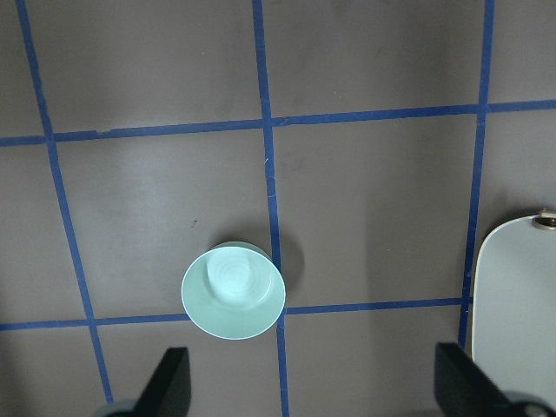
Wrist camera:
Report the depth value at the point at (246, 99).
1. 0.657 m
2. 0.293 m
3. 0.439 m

3

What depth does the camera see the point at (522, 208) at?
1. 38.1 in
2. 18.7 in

2

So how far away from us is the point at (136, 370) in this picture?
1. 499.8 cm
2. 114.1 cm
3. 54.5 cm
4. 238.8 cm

3

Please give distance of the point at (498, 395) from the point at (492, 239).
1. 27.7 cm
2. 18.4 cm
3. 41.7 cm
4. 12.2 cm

3

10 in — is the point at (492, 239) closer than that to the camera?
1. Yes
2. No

2

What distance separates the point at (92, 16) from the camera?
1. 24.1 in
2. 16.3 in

2

